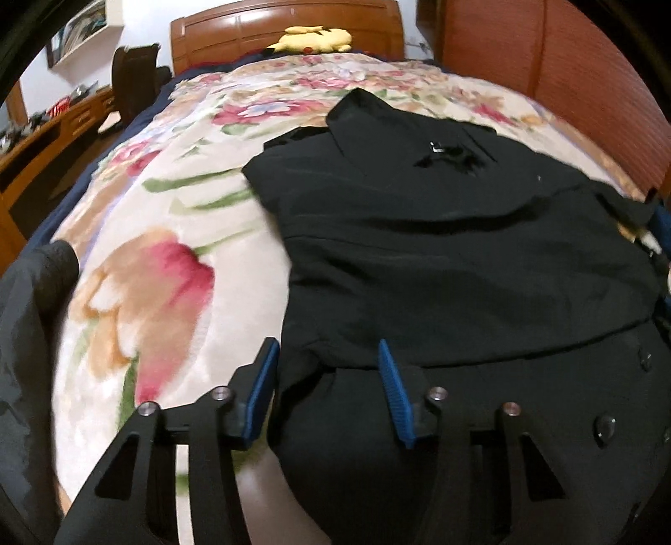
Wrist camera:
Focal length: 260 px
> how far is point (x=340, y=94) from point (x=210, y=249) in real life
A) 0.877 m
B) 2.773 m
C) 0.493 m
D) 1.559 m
C
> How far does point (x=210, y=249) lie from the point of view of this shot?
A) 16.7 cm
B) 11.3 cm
A
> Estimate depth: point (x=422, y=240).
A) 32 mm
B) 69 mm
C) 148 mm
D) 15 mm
C
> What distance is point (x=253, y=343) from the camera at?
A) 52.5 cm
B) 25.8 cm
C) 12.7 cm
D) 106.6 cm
C
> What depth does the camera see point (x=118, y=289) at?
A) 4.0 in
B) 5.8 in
B
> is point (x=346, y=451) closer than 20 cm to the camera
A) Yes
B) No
A
